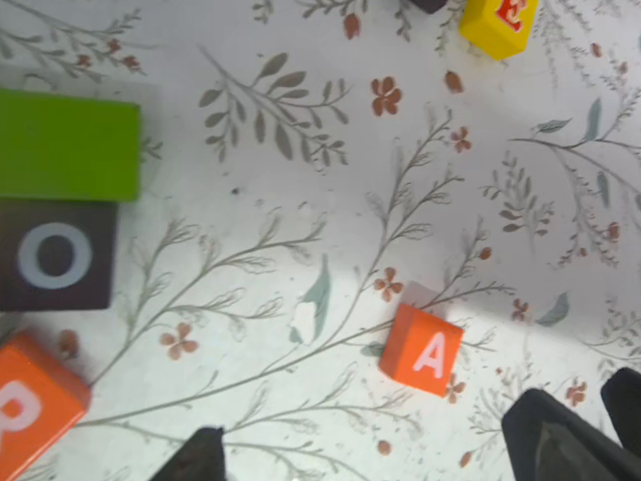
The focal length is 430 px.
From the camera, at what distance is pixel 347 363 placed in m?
0.203

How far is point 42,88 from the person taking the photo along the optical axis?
0.158 m

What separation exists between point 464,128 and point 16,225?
18.3 centimetres

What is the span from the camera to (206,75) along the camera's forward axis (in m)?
0.173

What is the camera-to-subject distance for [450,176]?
0.213m

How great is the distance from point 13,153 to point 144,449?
0.106 metres

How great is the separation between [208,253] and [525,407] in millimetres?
124

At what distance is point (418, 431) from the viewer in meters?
0.218

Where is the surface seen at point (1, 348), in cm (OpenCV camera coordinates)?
(-9.2, 2.9, 14.8)

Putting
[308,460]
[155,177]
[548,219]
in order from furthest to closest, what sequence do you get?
1. [548,219]
2. [308,460]
3. [155,177]

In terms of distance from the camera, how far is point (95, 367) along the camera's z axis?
0.171 m

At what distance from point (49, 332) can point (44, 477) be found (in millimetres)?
46

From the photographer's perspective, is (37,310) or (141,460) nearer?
(37,310)

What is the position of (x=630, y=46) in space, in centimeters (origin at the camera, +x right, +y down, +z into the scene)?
(20.5, -12.1, 25.0)

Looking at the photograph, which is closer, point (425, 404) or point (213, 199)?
point (213, 199)

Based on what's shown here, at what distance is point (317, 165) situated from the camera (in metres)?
0.191

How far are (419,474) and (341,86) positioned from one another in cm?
18.1

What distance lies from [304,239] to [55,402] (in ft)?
0.312

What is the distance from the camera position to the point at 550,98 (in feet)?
0.758

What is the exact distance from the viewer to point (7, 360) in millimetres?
148

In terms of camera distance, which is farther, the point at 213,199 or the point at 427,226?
the point at 427,226

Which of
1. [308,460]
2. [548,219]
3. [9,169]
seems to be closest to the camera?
[9,169]

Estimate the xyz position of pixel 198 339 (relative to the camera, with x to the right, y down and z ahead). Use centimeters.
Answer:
(-4.5, 3.5, 18.1)
